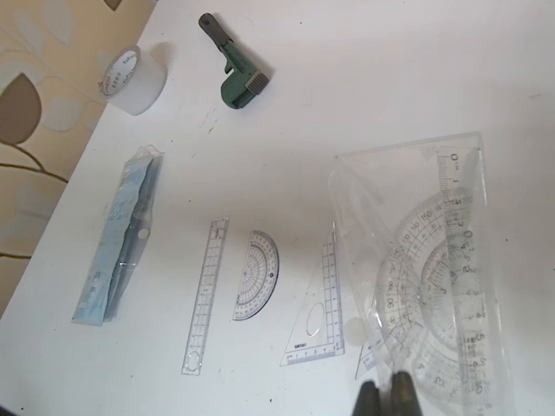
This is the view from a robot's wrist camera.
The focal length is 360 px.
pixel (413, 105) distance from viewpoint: 33.7 cm
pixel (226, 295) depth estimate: 42.0 cm
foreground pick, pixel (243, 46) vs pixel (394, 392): pixel (394, 392)
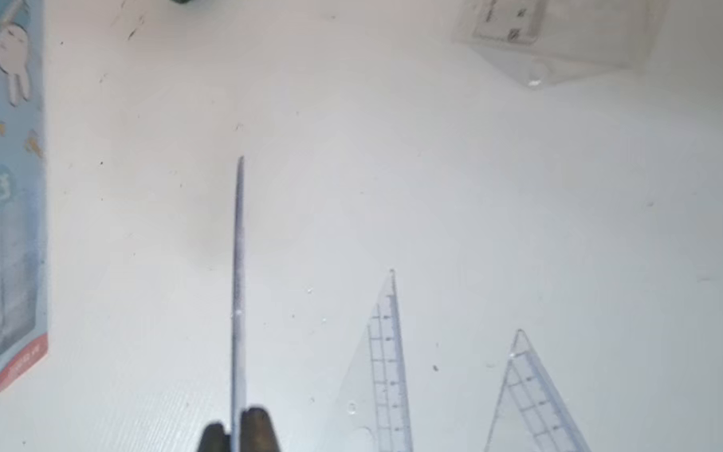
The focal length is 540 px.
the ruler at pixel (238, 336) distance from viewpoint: 32.3 cm
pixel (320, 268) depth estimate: 31.3 cm
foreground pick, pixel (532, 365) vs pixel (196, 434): pixel (532, 365)
